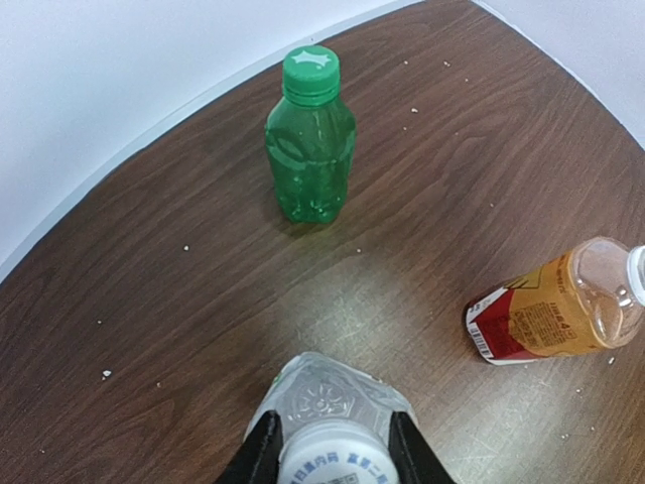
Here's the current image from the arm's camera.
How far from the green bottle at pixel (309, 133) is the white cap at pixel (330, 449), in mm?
Around 165mm.
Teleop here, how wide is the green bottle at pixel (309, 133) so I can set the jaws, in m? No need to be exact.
Around 0.06m.
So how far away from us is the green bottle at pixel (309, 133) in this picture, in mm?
Around 189mm.
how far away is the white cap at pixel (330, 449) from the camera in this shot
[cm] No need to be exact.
Around 7cm.
